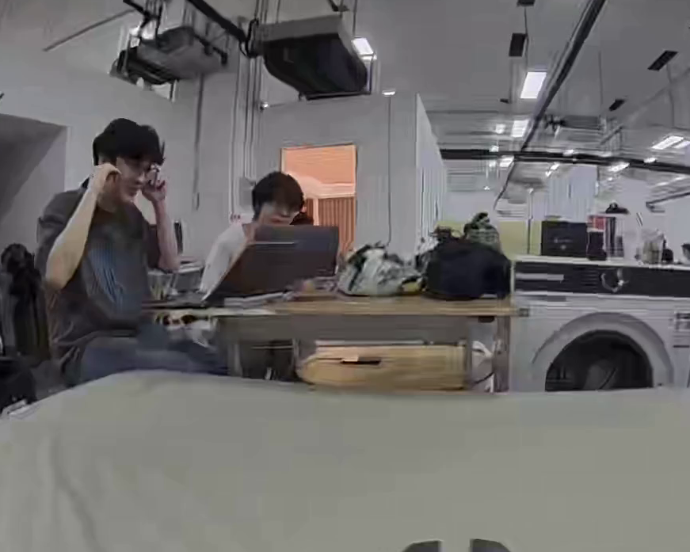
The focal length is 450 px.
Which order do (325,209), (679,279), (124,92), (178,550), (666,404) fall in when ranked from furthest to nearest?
(325,209)
(124,92)
(679,279)
(666,404)
(178,550)

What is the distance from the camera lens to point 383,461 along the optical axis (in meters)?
0.601

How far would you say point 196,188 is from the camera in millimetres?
6034

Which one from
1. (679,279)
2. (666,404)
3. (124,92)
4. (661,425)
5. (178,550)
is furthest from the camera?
(124,92)

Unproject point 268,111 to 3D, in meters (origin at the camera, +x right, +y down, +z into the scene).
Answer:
(-1.197, -2.432, 6.478)

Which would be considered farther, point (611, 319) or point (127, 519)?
point (611, 319)

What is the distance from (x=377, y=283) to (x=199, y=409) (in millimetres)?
613

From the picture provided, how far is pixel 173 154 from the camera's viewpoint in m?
5.836

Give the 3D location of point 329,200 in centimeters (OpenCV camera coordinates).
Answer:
(-24.0, -110.8, 666.3)

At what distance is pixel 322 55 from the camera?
5.101 m

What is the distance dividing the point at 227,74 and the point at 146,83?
3.735ft

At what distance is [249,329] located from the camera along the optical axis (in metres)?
1.443

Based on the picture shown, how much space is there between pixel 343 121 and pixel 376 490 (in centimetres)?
627.4

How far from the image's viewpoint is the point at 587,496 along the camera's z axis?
1.453ft

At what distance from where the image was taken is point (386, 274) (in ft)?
4.153

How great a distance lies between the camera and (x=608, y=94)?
7434 mm

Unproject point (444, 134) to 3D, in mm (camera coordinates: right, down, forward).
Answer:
(1783, -2727, 8214)

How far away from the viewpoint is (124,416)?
0.803m

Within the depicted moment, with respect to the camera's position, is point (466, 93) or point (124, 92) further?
point (466, 93)

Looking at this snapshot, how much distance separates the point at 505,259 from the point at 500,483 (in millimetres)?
806

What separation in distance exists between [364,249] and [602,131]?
27.214 ft

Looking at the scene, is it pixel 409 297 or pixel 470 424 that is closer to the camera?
pixel 470 424

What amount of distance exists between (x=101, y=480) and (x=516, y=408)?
0.734m
